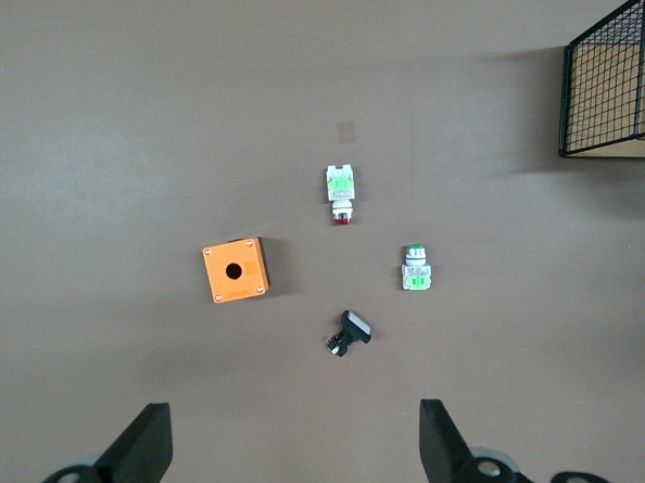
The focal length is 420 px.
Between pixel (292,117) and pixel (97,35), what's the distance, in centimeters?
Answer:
30.1
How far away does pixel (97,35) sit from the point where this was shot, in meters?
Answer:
0.602
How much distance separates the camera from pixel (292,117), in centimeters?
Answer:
60.8
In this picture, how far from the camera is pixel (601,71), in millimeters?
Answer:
574
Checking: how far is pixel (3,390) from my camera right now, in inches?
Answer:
25.2
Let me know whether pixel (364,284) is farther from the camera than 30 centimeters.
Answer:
yep
